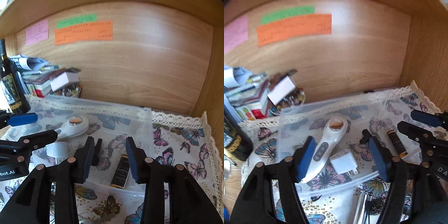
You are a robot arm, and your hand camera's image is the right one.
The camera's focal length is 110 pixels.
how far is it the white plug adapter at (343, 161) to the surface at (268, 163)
159 mm.
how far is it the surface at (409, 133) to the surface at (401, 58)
382 mm.
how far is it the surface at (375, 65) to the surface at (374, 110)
175 mm.
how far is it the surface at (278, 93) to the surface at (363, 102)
238 mm.
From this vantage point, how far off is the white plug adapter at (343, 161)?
150 mm.
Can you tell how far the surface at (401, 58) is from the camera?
338 mm.
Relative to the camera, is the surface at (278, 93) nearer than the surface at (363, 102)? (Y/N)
Y.
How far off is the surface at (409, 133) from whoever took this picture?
110 mm.
